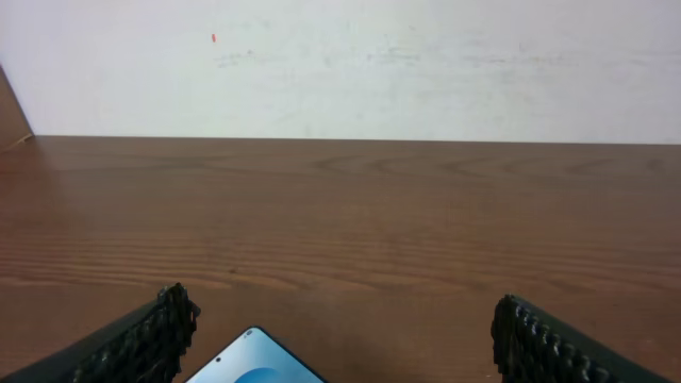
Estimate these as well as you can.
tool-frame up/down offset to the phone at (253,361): Down 148 millimetres
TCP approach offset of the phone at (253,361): 99 millimetres
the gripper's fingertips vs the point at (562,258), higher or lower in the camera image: Lower
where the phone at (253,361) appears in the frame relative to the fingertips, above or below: Below
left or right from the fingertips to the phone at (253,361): Left
